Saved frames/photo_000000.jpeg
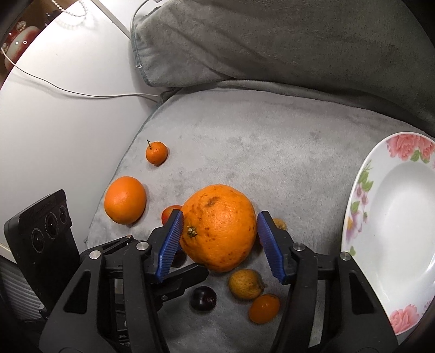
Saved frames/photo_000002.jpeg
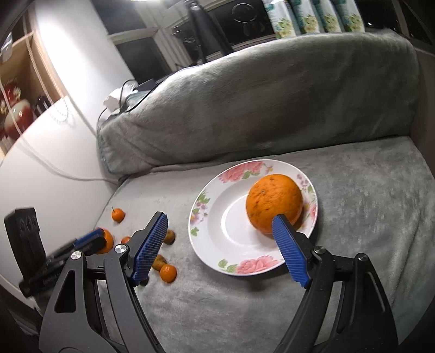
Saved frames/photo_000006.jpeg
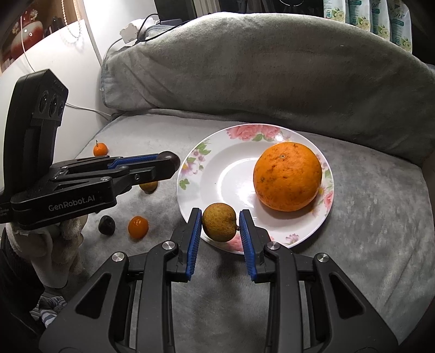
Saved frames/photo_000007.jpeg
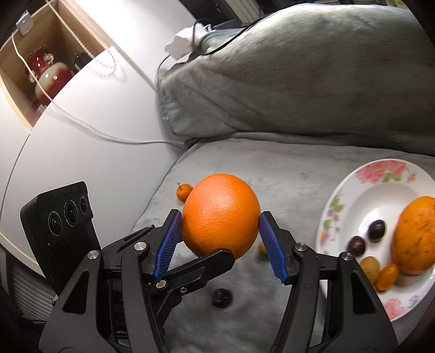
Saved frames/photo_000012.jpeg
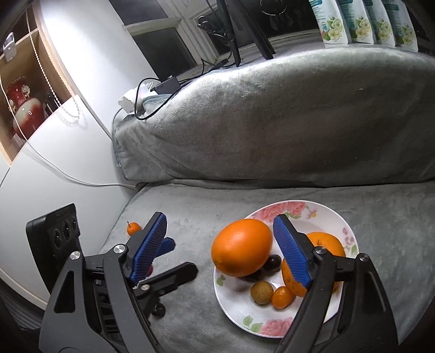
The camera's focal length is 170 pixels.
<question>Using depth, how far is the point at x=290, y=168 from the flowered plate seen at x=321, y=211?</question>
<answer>The direct distance between the point at x=290, y=168 and the flowered plate seen at x=321, y=211 works out to 3.0 inches.</answer>
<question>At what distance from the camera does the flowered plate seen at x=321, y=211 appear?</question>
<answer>The flowered plate seen at x=321, y=211 is at a depth of 7.2 inches.</answer>
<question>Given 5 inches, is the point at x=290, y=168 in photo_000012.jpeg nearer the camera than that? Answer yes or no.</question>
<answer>No</answer>
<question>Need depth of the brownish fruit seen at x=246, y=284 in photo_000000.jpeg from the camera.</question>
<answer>Relative to the camera, the brownish fruit seen at x=246, y=284 in photo_000000.jpeg sits at a depth of 4.3 inches.</answer>
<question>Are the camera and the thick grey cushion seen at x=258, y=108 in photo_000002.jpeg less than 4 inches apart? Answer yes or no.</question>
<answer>No</answer>
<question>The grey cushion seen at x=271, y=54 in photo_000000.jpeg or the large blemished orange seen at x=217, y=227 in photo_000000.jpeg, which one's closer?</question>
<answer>Of the large blemished orange seen at x=217, y=227 in photo_000000.jpeg and the grey cushion seen at x=271, y=54 in photo_000000.jpeg, the camera is closer to the large blemished orange.</answer>
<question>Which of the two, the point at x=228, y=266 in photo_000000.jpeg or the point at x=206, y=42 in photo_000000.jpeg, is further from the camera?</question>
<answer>From the camera's viewpoint, the farther of the point at x=228, y=266 in photo_000000.jpeg and the point at x=206, y=42 in photo_000000.jpeg is the point at x=206, y=42 in photo_000000.jpeg.</answer>
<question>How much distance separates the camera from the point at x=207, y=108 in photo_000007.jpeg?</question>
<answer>The distance from the camera to the point at x=207, y=108 in photo_000007.jpeg comes out to 13.9 inches.</answer>
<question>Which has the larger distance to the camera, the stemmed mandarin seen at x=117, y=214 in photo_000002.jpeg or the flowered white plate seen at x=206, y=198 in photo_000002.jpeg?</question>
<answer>Of the stemmed mandarin seen at x=117, y=214 in photo_000002.jpeg and the flowered white plate seen at x=206, y=198 in photo_000002.jpeg, the more distant from the viewpoint is the stemmed mandarin.</answer>
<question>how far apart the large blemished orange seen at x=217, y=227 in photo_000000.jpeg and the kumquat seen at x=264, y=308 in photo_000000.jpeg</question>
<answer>The distance of the large blemished orange seen at x=217, y=227 in photo_000000.jpeg from the kumquat seen at x=264, y=308 in photo_000000.jpeg is about 3.1 inches.</answer>
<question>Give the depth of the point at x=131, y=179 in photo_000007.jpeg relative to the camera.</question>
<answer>The distance between the lens and the point at x=131, y=179 in photo_000007.jpeg is 15.8 inches.</answer>
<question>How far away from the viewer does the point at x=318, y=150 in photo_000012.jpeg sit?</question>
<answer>The point at x=318, y=150 in photo_000012.jpeg sits 7.4 inches from the camera.</answer>
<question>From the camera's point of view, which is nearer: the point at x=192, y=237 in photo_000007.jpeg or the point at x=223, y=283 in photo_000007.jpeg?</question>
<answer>Of the point at x=223, y=283 in photo_000007.jpeg and the point at x=192, y=237 in photo_000007.jpeg, the one nearer the lens is the point at x=192, y=237 in photo_000007.jpeg.</answer>
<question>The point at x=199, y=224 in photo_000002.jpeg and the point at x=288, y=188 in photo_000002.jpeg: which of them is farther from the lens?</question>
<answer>Between the point at x=199, y=224 in photo_000002.jpeg and the point at x=288, y=188 in photo_000002.jpeg, the object deeper in the scene is the point at x=199, y=224 in photo_000002.jpeg.</answer>
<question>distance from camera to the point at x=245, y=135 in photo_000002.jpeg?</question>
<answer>The point at x=245, y=135 in photo_000002.jpeg sits 11.5 inches from the camera.</answer>
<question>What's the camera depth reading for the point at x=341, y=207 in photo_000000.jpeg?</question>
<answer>Judging by eye, the point at x=341, y=207 in photo_000000.jpeg is 4.6 inches from the camera.</answer>
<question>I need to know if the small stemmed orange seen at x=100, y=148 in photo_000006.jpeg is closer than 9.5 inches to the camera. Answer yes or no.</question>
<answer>No</answer>
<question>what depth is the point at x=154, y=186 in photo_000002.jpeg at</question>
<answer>In camera coordinates, the point at x=154, y=186 in photo_000002.jpeg has a depth of 16.4 inches.</answer>
